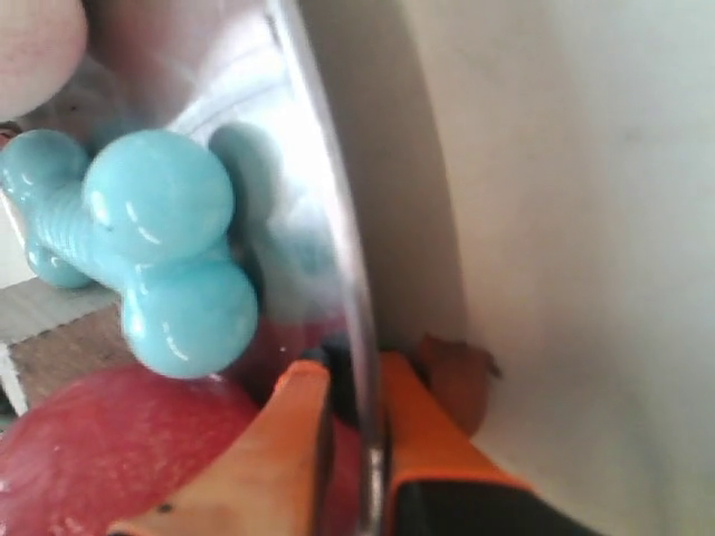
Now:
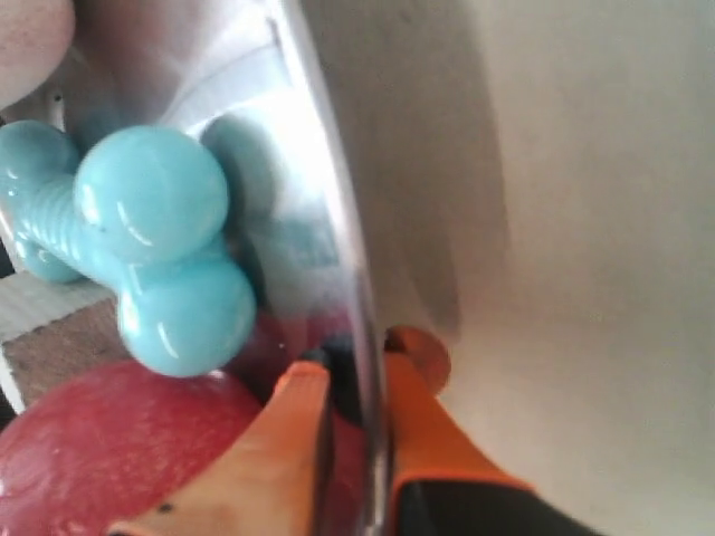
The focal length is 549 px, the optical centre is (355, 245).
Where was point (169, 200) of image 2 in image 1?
moved
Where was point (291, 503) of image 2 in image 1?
on the gripper
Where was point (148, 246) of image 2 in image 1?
moved
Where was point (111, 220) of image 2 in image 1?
moved
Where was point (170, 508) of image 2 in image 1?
on the gripper
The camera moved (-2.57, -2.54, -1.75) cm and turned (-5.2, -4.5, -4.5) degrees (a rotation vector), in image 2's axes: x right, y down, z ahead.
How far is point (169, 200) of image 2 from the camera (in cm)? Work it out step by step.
Match in image 1: it moved, so can't triangulate
Depth by eye ≈ 10.6 cm
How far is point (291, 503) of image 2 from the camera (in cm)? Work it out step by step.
Match in image 1: it moves with the camera, so can't triangulate
Depth by eye ≈ 6.5 cm
